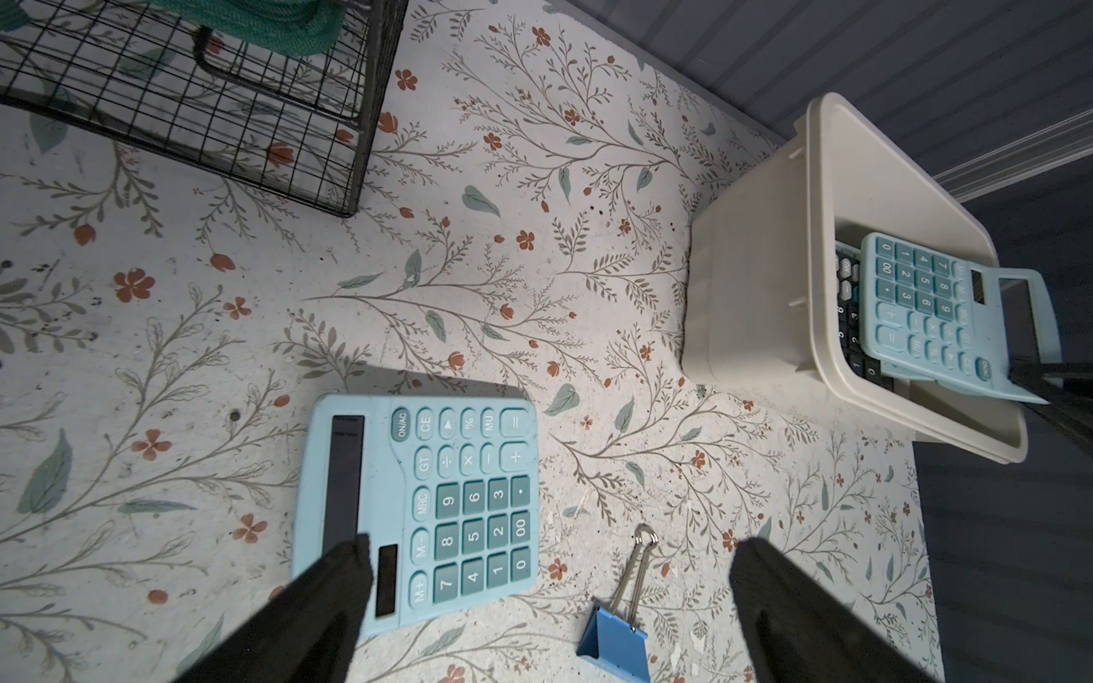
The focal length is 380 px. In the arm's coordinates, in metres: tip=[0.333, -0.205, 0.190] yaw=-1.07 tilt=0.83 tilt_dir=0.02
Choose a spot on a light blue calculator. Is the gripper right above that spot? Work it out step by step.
Light blue calculator: pixel (419, 473)
Spot straight below the gripper: (430, 492)
Offset right in the picture ~ -0.008 m
Offset up in the picture ~ 0.010 m
Picture right, in the arm's axes = (cos(yaw), sin(yaw)) = (cos(-1.07), sin(-1.07)) = (0.480, -0.877)
Picture up, in the arm's axes = (-sin(yaw), cos(yaw)) = (0.877, 0.480)
Move = offset right * picture right + offset up * picture up = -0.008 * (0.480, -0.877) + 0.010 * (0.877, 0.480) = (0.005, 0.012) m
Target = tip + move = (0.333, -0.205) + (0.005, 0.012) = (0.338, -0.193) m
Length of the move = sqrt(0.005**2 + 0.012**2) = 0.013 m
Lined up (within 0.02 m)? 0.013 < 0.02, so yes
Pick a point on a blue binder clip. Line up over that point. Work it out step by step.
Blue binder clip: pixel (612, 641)
Spot straight below the gripper: (430, 492)
Offset right in the picture ~ 0.133 m
Offset up in the picture ~ -0.101 m
Picture right, in the arm's axes = (cos(yaw), sin(yaw)) = (cos(-1.07), sin(-1.07)) = (0.480, -0.877)
Picture up, in the arm's axes = (-sin(yaw), cos(yaw)) = (0.877, 0.480)
Move = offset right * picture right + offset up * picture up = 0.133 * (0.480, -0.877) + (-0.101) * (0.877, 0.480) = (-0.025, -0.165) m
Target = tip + move = (0.333, -0.205) + (-0.025, -0.165) = (0.308, -0.370) m
Length of the move = sqrt((-0.025)**2 + (-0.165)**2) = 0.167 m
Lined up to begin with (within 0.02 m)? 0.167 >= 0.02, so no
